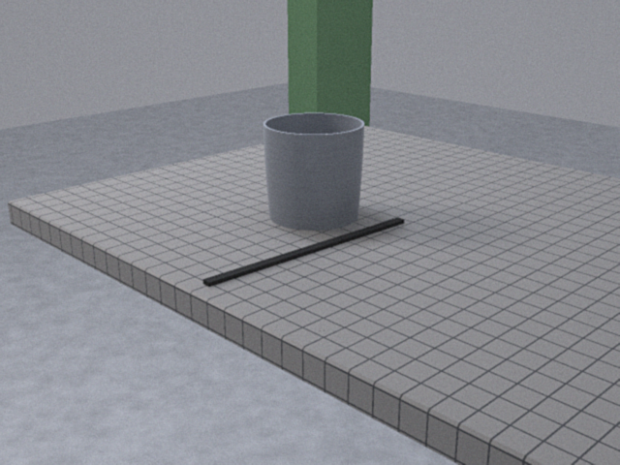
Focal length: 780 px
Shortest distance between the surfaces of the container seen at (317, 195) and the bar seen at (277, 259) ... 2.5 cm
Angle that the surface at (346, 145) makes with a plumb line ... 1 deg
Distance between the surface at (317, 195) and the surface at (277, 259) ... 9.9 cm
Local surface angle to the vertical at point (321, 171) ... 2 deg
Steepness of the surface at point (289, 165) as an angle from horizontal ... 88 deg
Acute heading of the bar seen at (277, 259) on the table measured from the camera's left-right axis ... 41 deg
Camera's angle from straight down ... 70 deg
